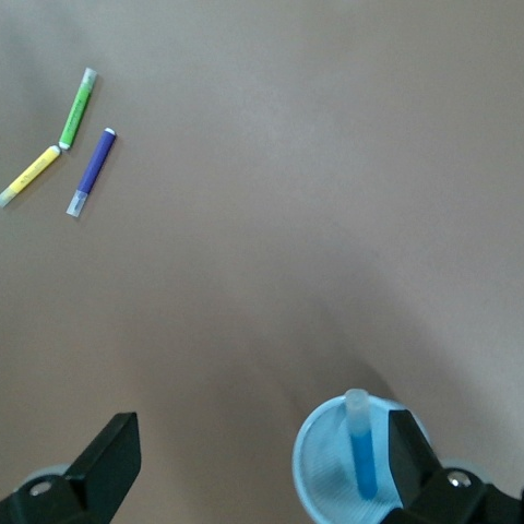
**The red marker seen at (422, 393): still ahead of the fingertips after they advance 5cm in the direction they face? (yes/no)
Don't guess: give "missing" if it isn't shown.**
missing

**At which pixel can you see a blue marker, and how far away, in centimeters? Don't guess: give "missing" if it isn't shown.**
(360, 448), 30.3cm

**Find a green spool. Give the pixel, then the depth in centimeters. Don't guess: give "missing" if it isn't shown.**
missing

